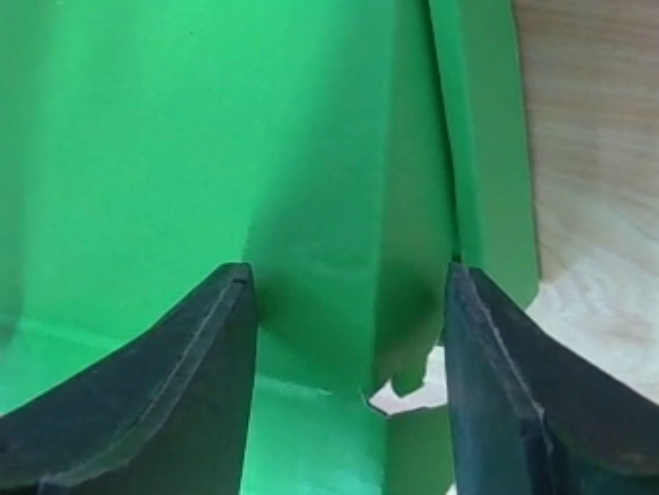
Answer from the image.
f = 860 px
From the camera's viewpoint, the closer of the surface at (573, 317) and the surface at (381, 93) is the surface at (381, 93).
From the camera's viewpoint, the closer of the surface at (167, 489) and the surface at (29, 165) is the surface at (167, 489).
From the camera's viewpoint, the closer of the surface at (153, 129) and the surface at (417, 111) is the surface at (417, 111).
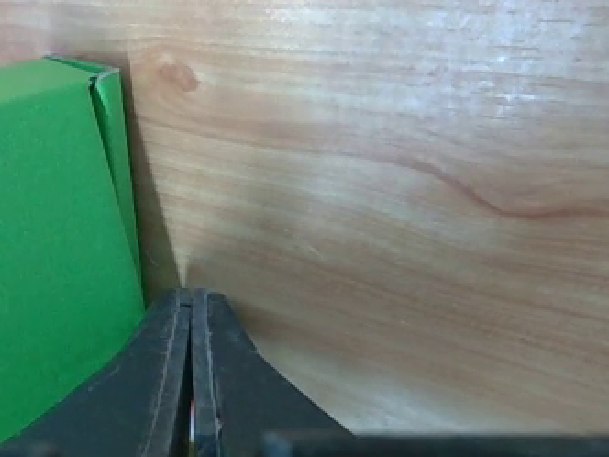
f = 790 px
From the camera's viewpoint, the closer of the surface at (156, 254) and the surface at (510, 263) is the surface at (510, 263).
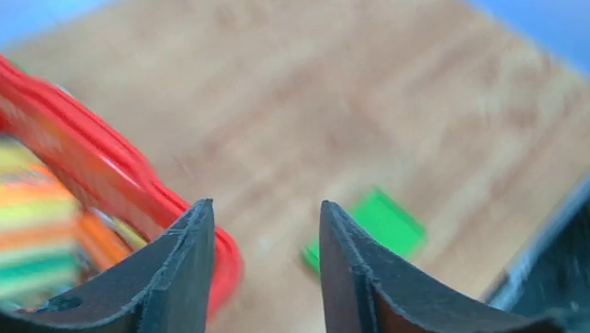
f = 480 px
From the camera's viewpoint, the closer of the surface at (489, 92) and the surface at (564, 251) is the surface at (564, 251).
